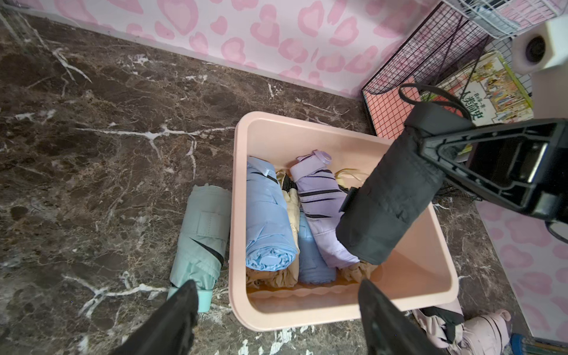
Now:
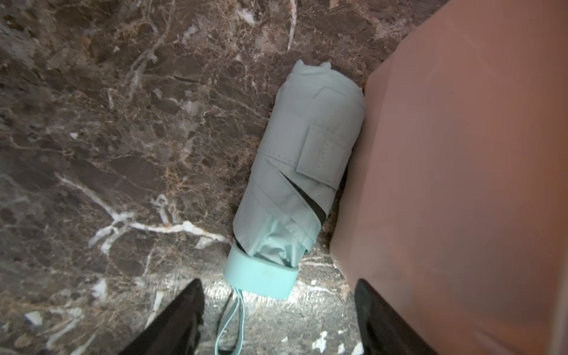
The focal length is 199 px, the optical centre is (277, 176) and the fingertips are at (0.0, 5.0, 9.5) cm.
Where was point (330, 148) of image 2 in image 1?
[214, 220]
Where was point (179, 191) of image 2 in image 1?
[136, 266]
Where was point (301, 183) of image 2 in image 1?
[201, 240]
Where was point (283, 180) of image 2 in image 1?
[192, 242]
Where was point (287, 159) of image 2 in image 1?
[193, 231]
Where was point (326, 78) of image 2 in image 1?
[207, 190]
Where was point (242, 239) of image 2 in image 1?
[174, 282]
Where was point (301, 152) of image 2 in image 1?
[198, 225]
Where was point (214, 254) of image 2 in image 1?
[160, 301]
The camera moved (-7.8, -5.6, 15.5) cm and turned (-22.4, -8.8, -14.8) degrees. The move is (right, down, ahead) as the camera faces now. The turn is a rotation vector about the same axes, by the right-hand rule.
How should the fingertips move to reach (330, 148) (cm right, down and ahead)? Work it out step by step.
In image 1: (214, 220)
Lens distortion: small
With the camera's turn undone = (214, 220) rotated by (22.4, 8.8, 14.8) degrees = (247, 128)
Shift in x = 247 - 330 = -83 px
Pixels from centre = 247 - 277 = -30 px
Depth = (focal length * move right - pixels from centre * move ahead) / shift = (199 * (-7.8) - (-30) * 15.5) / (-83) = (-1552.2 - (-465)) / (-83) = -1087.2 / (-83) = 13.1 cm
Right of the camera = (x - centre x) * depth / focal length = (330 - 277) * 13.1 / 199 = 3.5 cm
Down from the camera = (y - centre y) * depth / focal length = (148 - 176) * 13.1 / 199 = -1.8 cm
Offset = (right, down, depth) - fingertips = (3.5, -1.8, 13.1) - (0.0, 5.0, 9.5) = (3.5, -6.8, 3.6) cm
Between the fingers? no
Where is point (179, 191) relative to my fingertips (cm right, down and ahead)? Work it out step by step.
In image 1: (136, 266)
Lens distortion: small, but non-square pixels can throw off triangulation
Depth ~ 14.9 cm
Right of the camera = (x - centre x) * depth / focal length = (179 - 277) * 14.9 / 199 = -7.3 cm
Down from the camera = (y - centre y) * depth / focal length = (191 - 176) * 14.9 / 199 = 1.1 cm
Offset = (right, down, depth) - fingertips = (-7.3, 1.1, 14.9) - (0.0, 5.0, 9.5) = (-7.3, -3.9, 5.4) cm
Between the fingers? no
